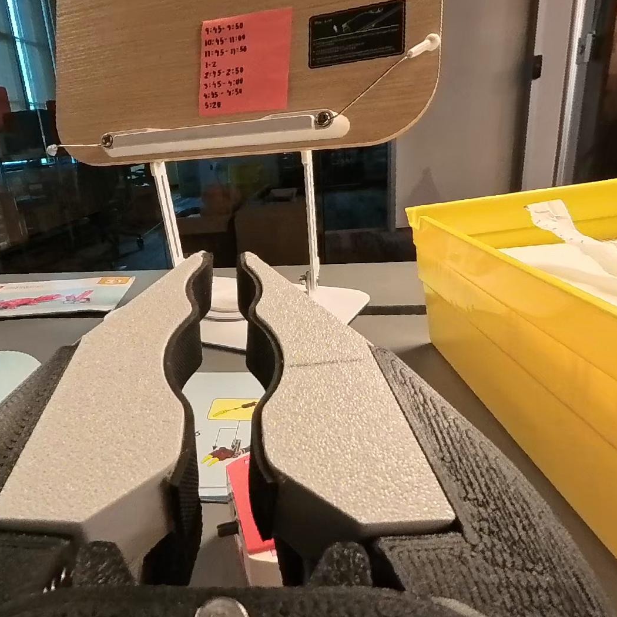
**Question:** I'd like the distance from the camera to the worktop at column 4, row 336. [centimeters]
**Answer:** 40.3 cm from the camera.

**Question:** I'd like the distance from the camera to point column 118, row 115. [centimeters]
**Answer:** 40.4 cm from the camera.

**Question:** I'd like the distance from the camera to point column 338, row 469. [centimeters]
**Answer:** 7.4 cm from the camera.

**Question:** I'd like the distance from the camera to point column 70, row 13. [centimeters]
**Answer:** 40.8 cm from the camera.

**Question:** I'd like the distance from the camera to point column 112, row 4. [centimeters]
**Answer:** 39.9 cm from the camera.

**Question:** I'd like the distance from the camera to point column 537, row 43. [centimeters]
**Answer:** 360.9 cm from the camera.

